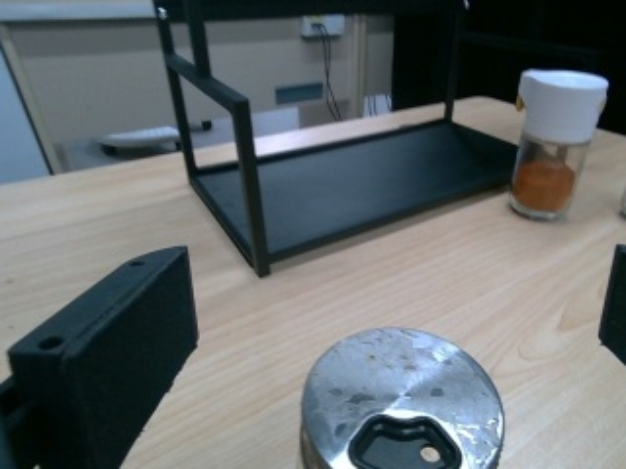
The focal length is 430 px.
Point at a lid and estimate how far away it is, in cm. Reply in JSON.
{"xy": [402, 405], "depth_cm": 12.6}
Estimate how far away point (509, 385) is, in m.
0.26
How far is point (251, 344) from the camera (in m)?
0.29
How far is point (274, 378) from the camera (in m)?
0.27
